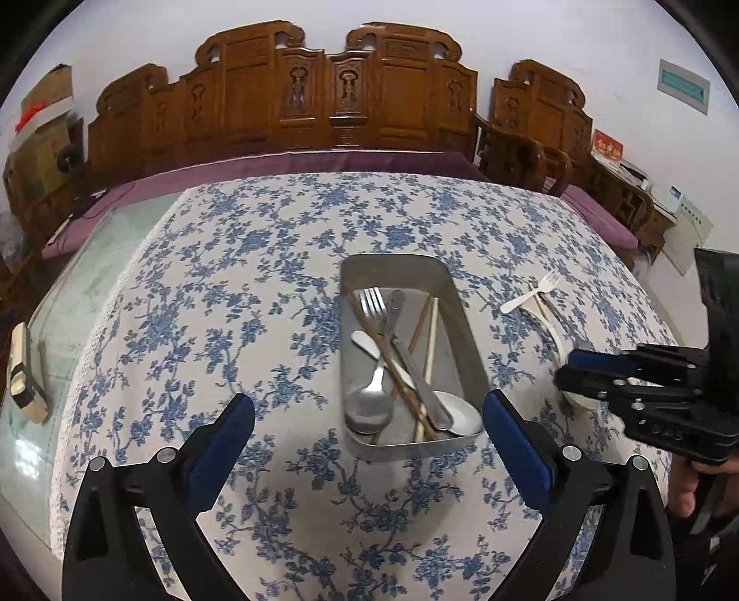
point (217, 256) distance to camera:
385 millimeters.
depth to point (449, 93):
969 millimeters.
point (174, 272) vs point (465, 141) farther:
Point (465, 141).
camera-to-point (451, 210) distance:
518 millimeters.
